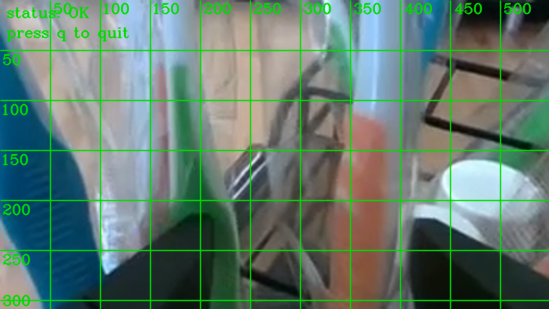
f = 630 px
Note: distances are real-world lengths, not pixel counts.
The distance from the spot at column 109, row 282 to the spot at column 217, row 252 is 2.9 cm.
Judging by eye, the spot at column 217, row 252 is 10.6 cm from the camera.
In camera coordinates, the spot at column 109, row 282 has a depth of 7.9 cm.
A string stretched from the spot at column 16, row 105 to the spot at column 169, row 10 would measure 2.6 cm.
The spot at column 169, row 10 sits 9.1 cm from the camera.
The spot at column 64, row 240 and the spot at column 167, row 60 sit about 3.1 cm from each other.
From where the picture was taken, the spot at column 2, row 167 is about 8.9 cm away.
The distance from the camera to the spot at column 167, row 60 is 9.4 cm.
